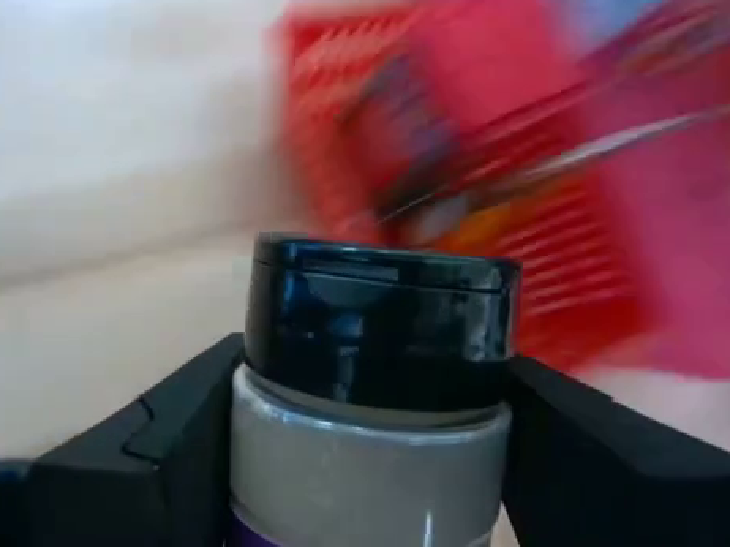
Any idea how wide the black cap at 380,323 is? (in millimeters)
22 millimeters
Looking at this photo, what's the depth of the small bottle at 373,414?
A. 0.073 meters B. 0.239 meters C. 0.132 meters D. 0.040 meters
A
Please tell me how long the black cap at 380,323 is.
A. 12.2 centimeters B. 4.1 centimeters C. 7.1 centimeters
B
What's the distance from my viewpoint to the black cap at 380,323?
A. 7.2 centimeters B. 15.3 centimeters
A
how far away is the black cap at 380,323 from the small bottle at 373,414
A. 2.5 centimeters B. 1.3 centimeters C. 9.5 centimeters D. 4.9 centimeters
B
